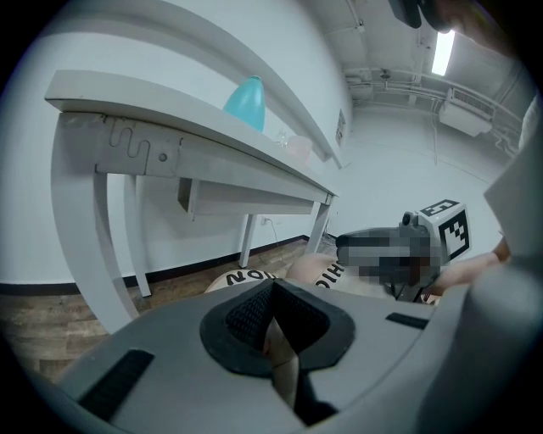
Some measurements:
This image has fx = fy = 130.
The range from the camera to the surface at <269, 236> is 142 centimeters.
Looking through the camera, the surface at <321, 236> is about 66 centimeters away.
In this image, the depth of the surface at <159, 238> is roughly 60 centimeters.
